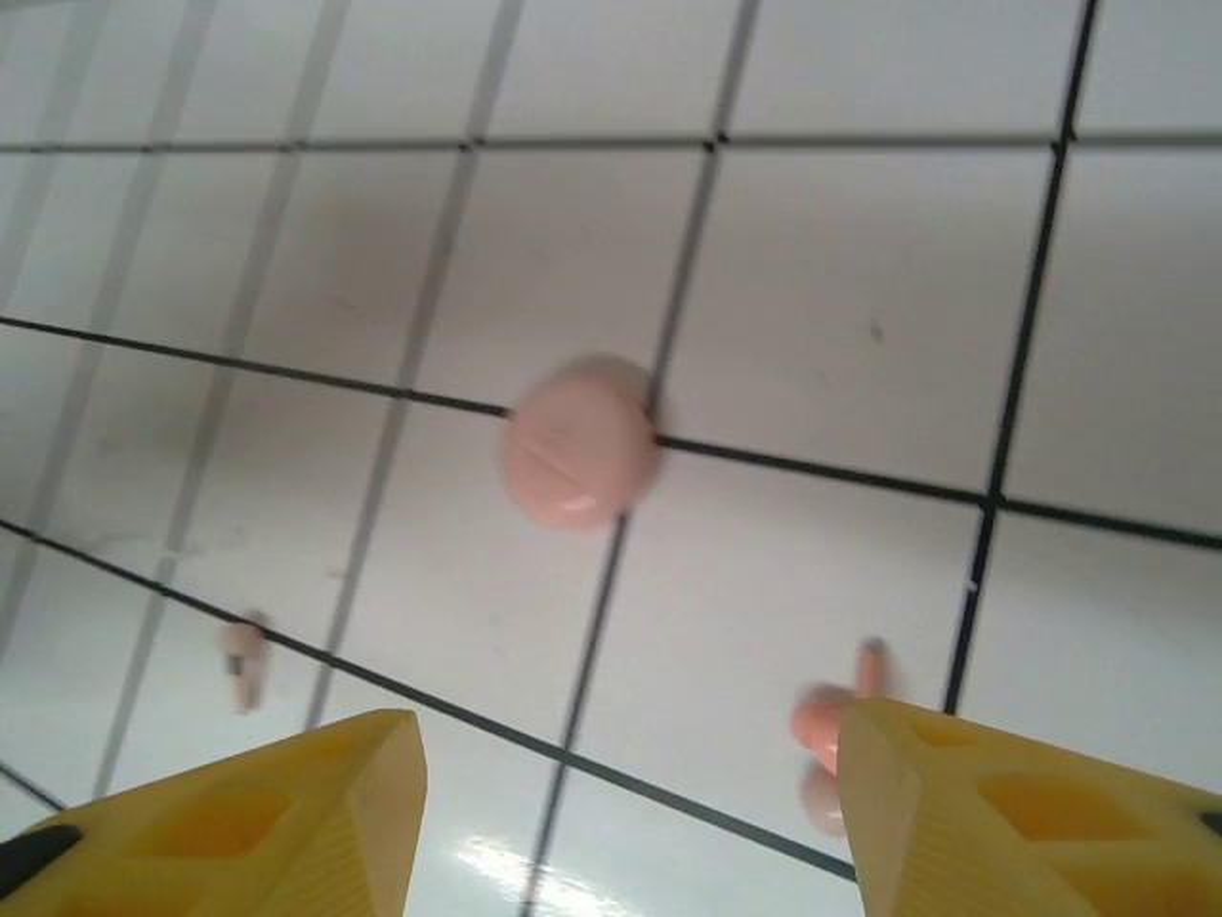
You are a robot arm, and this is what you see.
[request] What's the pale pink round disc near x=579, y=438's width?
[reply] roughly 4.6 centimetres
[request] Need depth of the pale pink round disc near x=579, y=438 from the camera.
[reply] roughly 22.3 centimetres
